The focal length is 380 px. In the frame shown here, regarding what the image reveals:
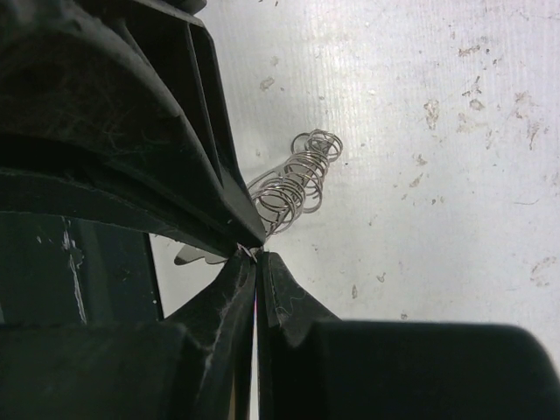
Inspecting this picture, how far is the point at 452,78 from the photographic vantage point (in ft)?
0.918

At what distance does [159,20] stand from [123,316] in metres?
0.276

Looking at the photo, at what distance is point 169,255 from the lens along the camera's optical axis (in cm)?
30.2

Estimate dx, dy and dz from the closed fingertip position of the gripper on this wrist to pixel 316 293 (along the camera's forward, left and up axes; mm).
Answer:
(157, -39, -49)

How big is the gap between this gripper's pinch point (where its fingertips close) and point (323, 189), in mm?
154

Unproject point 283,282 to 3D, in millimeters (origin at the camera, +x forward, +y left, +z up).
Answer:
(105, -1, -20)

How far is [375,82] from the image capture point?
0.281 metres

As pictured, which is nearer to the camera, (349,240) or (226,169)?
(226,169)

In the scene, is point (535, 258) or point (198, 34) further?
point (535, 258)

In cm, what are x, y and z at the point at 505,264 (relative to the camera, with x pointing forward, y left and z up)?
(30.2, -17.5, -4.3)

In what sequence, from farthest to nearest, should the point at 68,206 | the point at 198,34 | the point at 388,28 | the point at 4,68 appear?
the point at 388,28 → the point at 198,34 → the point at 68,206 → the point at 4,68

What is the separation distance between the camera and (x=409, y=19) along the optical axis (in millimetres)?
274

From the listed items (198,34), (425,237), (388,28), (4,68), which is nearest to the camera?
(4,68)

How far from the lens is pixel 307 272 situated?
0.303 m

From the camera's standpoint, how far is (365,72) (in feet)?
0.917

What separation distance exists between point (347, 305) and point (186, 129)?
0.842ft

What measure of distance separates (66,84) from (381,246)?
27.6 cm

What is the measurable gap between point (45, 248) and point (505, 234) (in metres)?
0.366

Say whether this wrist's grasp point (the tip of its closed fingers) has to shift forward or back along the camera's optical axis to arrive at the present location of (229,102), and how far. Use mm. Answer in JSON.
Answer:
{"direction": "forward", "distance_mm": 134}

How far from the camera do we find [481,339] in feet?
0.112

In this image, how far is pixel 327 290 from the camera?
30.6 cm

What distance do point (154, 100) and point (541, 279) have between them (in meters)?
0.336

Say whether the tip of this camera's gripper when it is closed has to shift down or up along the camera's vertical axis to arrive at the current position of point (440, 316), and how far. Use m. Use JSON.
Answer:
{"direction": "down", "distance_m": 0.067}

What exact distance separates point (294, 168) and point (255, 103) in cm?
5.6

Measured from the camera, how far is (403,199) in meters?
0.294

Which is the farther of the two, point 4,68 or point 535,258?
point 535,258

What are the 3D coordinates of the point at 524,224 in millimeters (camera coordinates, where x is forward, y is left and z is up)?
(297, -186, -11)
